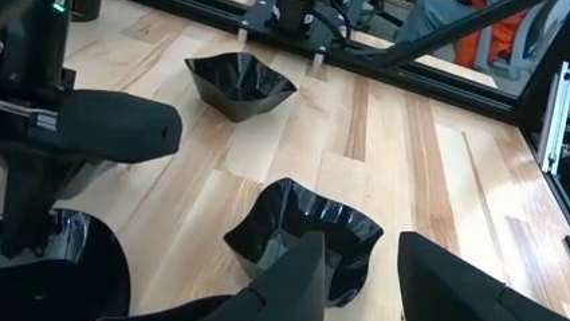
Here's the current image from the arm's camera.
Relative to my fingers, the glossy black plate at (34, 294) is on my left.
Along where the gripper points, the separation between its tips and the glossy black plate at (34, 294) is 9.6 cm.
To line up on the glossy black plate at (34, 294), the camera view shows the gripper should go down.
